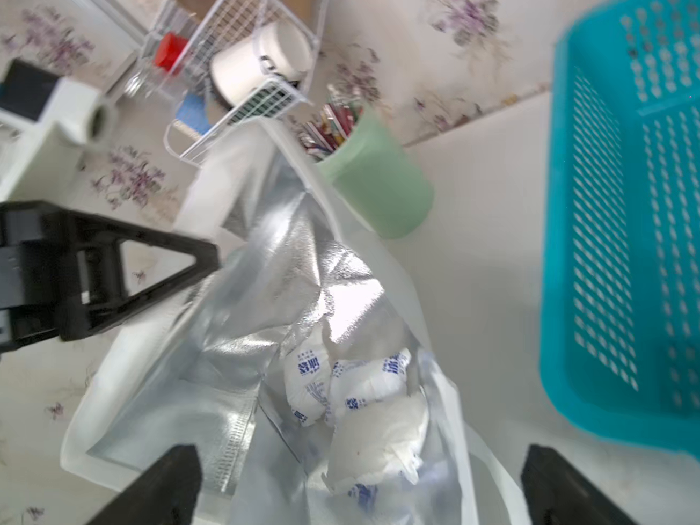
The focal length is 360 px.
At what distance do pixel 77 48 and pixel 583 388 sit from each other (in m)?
0.863

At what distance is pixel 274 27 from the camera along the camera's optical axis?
42.0cm

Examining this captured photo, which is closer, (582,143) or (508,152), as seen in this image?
(582,143)

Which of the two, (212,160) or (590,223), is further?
(590,223)

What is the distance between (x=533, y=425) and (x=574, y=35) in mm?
324

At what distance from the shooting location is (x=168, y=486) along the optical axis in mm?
88

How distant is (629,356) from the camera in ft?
0.813

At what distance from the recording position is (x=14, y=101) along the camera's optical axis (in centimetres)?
19.2

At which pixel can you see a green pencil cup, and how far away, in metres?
(373, 191), 0.459 metres

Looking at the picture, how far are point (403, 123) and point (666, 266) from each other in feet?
1.528

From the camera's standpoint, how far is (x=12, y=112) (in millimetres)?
191

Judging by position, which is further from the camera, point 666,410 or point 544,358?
point 666,410

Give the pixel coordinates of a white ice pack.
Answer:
[367,402]

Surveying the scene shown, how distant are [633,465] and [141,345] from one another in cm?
32.2

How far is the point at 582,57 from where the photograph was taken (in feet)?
1.076

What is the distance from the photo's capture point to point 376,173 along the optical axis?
0.450 meters

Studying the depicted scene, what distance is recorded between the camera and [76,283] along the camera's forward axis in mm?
193

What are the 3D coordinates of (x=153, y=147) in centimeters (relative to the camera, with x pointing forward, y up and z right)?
(72.1, 21.3, -39.1)

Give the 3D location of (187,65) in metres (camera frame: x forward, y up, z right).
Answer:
(0.552, 0.280, -0.248)
